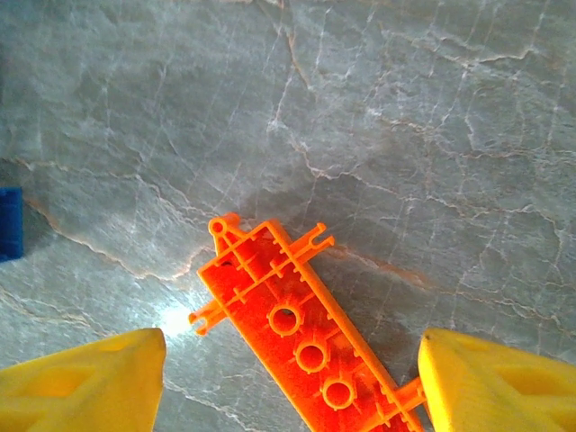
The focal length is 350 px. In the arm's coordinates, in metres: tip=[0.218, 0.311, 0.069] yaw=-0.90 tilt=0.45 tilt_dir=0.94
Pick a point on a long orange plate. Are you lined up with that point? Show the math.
Long orange plate: pixel (301, 333)
Where the gripper would land: (304, 309)
Gap right in the picture ≈ -0.002 m
Gap up in the picture ≈ -0.010 m
Picture right, in the arm's axes = (cos(yaw), sin(yaw)) = (cos(-0.90), sin(-0.90)) = (0.622, -0.783)
Picture up, in the arm's axes = (-sin(yaw), cos(yaw)) = (0.783, 0.622)
Move = gap right × picture right + gap up × picture up = -0.002 × (0.622, -0.783) + (-0.010) × (0.783, 0.622) = (-0.009, -0.005) m
New position = tip + move = (0.218, 0.311) + (-0.009, -0.005) = (0.209, 0.306) m
Length of the move = √((-0.009)² + (-0.005)²) = 0.010 m
Lined up (within 0.02 m)? 0.010 < 0.02, so yes
